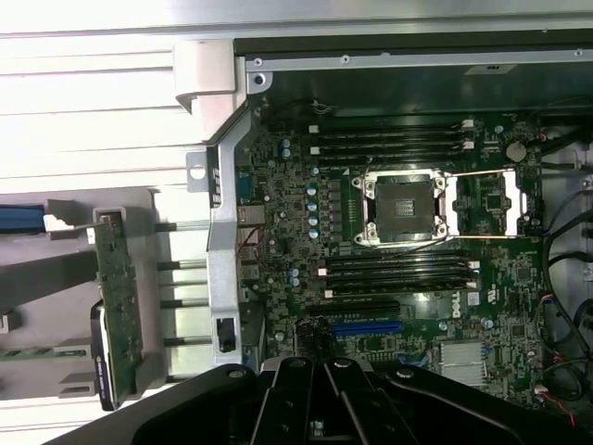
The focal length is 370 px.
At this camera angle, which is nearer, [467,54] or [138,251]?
[467,54]

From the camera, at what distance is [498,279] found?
365 mm

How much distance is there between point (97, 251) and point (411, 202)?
0.930ft

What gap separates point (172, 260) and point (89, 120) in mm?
166

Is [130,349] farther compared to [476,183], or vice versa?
[476,183]

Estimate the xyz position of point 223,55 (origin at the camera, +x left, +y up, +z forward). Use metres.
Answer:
(0.040, 0.096, 0.203)

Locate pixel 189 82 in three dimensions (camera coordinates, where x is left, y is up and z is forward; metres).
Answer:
(0.060, 0.081, 0.205)

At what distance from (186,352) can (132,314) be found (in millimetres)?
73

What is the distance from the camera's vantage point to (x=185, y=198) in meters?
0.372

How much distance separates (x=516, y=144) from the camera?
1.169ft

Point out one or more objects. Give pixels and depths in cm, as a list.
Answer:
- green motherboard [408,212]: 35.9 cm
- gpu [119,306]: 31.3 cm

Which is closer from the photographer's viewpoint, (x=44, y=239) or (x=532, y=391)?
(x=44, y=239)

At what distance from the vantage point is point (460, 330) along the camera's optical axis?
0.367 metres

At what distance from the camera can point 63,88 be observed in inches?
14.35

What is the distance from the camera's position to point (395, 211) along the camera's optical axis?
1.175 ft

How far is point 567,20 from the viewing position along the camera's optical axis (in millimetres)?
359

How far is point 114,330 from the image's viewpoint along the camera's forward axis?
0.988 feet

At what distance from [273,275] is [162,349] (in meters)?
0.141
